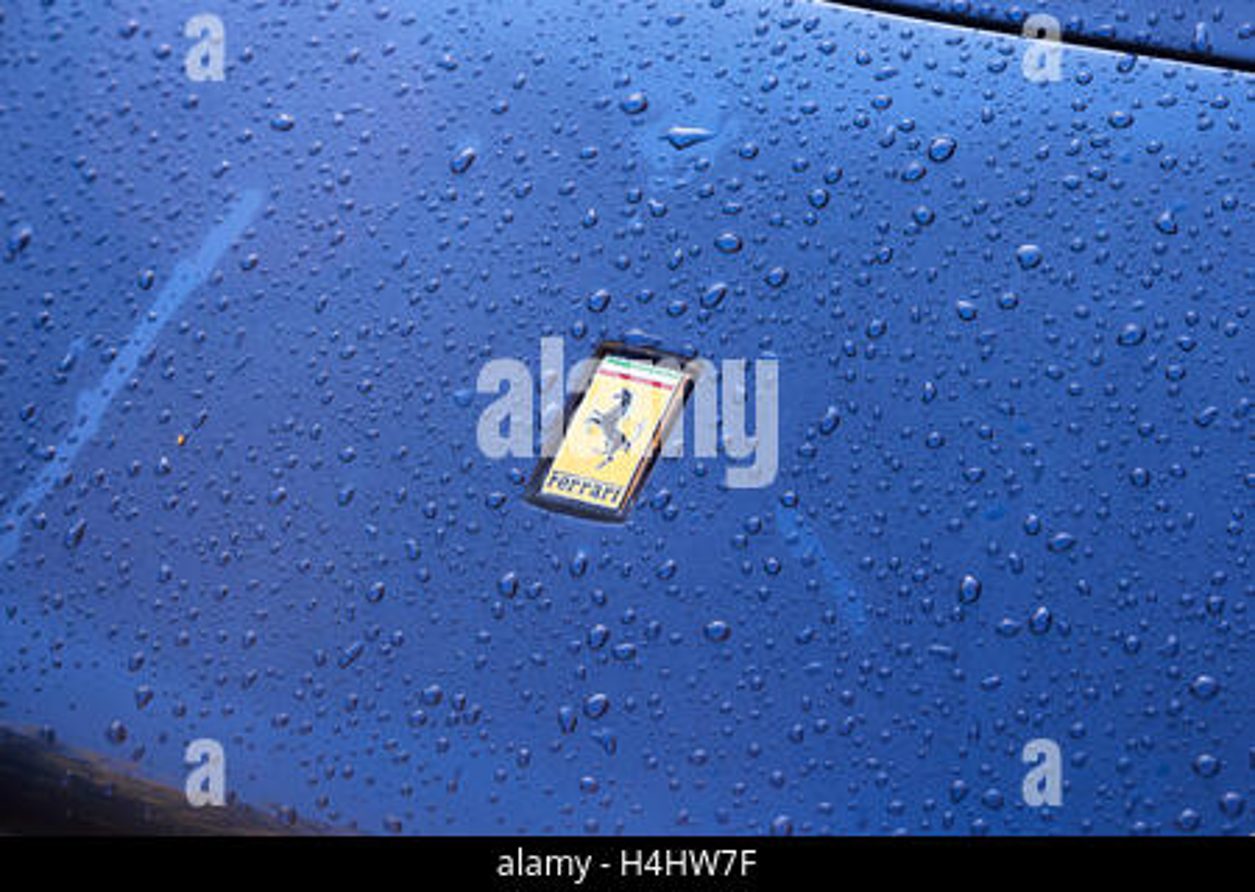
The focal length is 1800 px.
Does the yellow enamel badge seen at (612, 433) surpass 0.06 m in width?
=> No
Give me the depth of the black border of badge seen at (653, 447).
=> 50.9 cm, roughly.
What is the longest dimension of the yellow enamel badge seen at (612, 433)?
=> 5.3 cm.
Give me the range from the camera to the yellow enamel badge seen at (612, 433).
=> The yellow enamel badge seen at (612, 433) sits about 51.1 cm away.
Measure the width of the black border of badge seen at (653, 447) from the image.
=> I'd say 3.0 cm.
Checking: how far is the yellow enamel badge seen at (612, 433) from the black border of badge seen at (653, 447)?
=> Looks like 1.3 cm.
